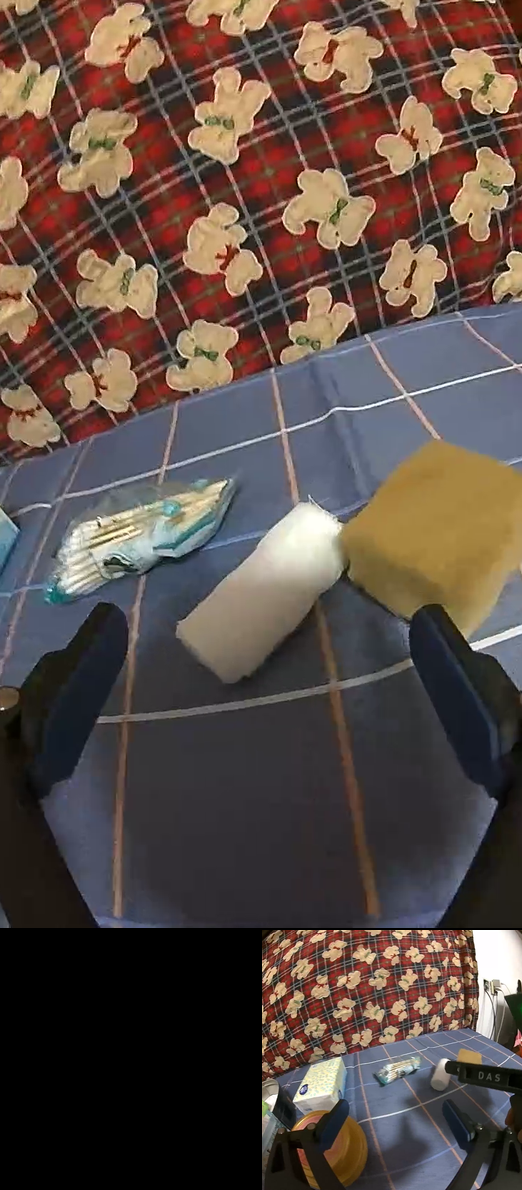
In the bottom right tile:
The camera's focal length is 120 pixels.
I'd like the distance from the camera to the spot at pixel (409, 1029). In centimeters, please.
It's about 45.8 cm away.
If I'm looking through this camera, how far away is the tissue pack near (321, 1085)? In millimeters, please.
About 188 mm from the camera.
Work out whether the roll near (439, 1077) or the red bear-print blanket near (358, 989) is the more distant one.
The red bear-print blanket is further.
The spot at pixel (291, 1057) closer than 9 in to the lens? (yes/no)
no
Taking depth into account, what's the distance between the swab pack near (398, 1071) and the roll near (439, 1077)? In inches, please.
Around 3.3 in, point to point.
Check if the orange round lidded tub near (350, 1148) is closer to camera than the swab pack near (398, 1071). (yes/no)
yes
